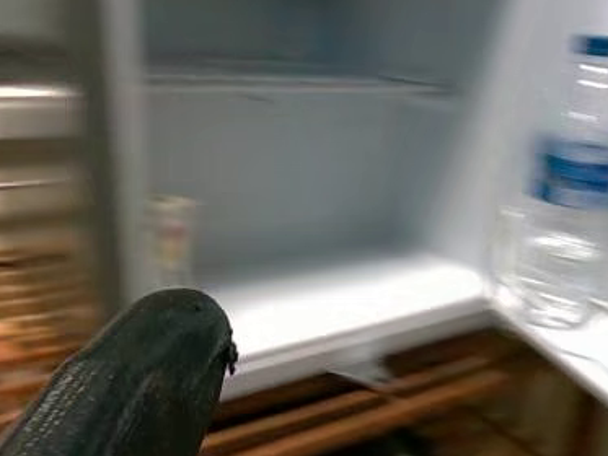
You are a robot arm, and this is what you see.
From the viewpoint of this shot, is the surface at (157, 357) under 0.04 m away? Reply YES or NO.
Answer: NO.
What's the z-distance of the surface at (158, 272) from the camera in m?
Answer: 0.525 m, roughly.
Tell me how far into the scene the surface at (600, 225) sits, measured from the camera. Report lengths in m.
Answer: It's roughly 0.489 m from the lens.
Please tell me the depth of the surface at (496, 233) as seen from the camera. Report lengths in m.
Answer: 0.609 m.
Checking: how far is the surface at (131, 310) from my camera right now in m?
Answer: I'd estimate 0.089 m.
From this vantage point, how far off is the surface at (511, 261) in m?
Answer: That's 0.600 m.
